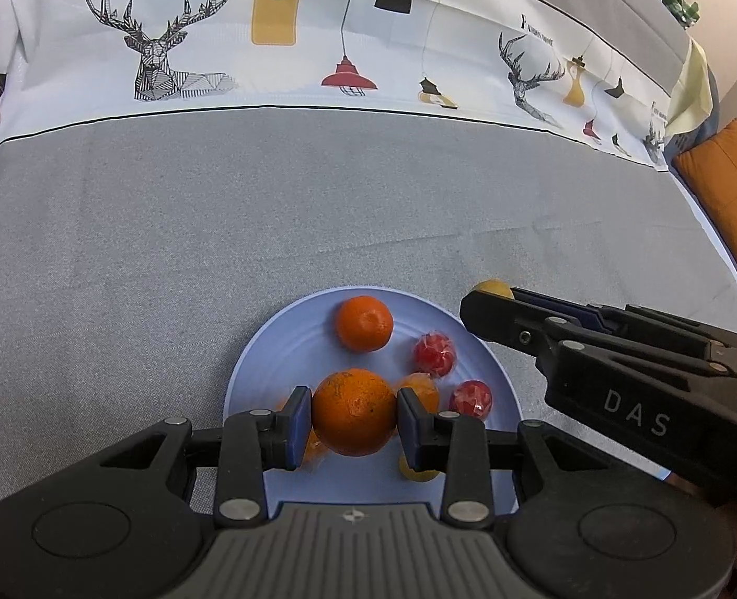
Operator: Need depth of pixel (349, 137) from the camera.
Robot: 40.7 cm
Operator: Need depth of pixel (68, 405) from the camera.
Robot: 18.0 cm
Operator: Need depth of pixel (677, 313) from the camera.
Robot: 47.1 cm
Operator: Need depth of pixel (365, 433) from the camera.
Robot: 12.3 cm
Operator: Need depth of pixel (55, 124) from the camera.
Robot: 28.2 cm
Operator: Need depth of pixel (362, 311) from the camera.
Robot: 25.7 cm
